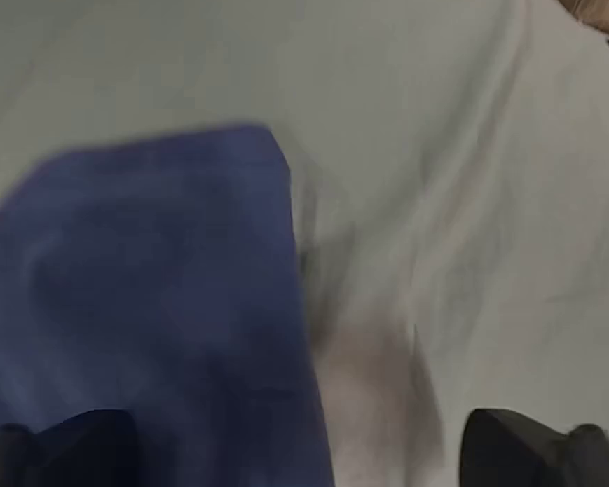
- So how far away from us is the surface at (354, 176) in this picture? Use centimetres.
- I'd estimate 16 cm.
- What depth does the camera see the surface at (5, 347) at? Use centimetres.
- Estimated at 12 cm.
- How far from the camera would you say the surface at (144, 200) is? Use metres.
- Roughly 0.14 m from the viewpoint.
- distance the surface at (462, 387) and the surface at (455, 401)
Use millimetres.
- I get 6 mm.
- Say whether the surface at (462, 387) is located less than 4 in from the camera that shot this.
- Nope
